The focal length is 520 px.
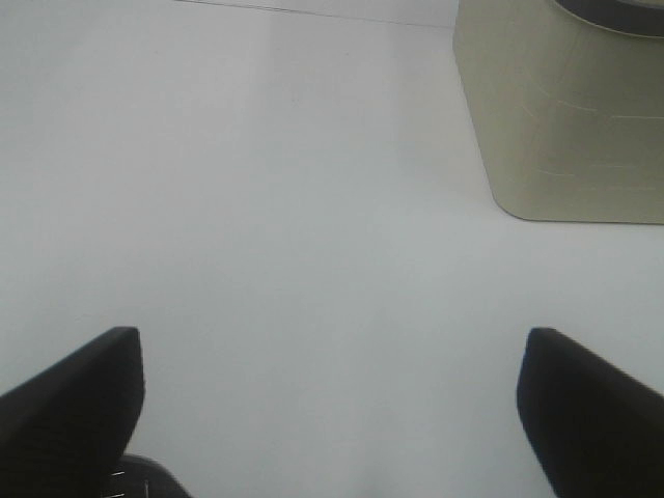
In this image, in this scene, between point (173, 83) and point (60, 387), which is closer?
point (60, 387)

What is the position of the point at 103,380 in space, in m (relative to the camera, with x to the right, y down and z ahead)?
(-0.043, 0.028, 0.099)

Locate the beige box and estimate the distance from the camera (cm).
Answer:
(565,125), 38.1 cm

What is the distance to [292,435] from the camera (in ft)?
1.092

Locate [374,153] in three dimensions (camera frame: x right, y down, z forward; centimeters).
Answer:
(4.1, -7.7, 50.9)

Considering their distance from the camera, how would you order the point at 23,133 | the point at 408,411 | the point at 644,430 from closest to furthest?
1. the point at 644,430
2. the point at 408,411
3. the point at 23,133

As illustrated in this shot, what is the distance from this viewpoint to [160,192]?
18.20 inches

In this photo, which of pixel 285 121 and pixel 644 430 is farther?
pixel 285 121

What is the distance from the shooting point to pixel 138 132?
1.682 ft

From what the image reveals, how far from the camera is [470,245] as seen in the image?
0.439 metres

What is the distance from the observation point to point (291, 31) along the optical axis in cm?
64.6

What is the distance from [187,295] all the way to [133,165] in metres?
0.159

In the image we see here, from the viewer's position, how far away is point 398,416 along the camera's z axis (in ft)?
1.126

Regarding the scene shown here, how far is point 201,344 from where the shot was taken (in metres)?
0.370

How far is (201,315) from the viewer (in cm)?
38.4

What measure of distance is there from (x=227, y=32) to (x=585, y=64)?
1.434ft

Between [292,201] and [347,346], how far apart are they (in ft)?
0.486

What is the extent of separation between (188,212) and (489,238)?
260mm
